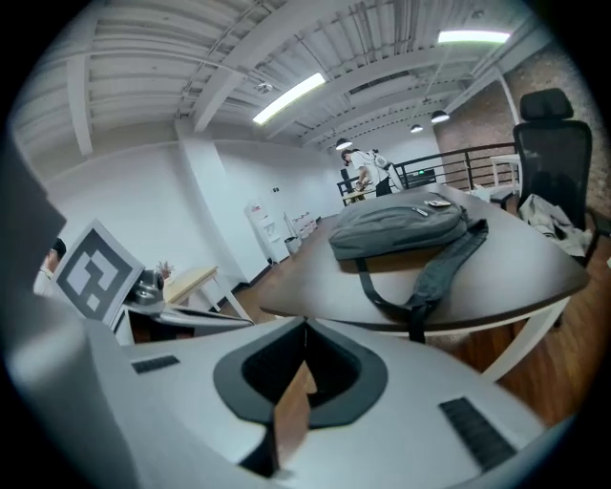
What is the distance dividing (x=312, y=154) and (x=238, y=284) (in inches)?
198.53

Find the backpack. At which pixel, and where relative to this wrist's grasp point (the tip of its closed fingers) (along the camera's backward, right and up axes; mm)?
(402, 226), offset (-215, 254, 93)

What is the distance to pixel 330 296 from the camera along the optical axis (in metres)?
0.337

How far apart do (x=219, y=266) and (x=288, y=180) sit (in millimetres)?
2837

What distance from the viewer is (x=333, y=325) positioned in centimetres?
9.1

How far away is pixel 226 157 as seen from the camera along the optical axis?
7.483ft

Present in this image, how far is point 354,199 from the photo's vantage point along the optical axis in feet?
9.754

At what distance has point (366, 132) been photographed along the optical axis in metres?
4.161

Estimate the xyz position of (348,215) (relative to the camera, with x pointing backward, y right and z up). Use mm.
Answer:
(-484, 153, 96)

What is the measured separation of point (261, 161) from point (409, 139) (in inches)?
193.40

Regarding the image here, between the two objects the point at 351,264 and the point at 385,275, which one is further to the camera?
the point at 351,264

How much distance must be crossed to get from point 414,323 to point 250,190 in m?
3.063

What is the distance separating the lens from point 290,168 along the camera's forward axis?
3.847 m

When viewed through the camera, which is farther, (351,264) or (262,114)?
(262,114)

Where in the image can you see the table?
[495, 278]

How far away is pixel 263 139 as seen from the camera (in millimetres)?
3087

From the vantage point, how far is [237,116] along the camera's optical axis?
2.198 m

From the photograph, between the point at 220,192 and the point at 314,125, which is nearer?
the point at 220,192

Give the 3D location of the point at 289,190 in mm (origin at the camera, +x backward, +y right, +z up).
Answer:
(-3694, -419, 1404)
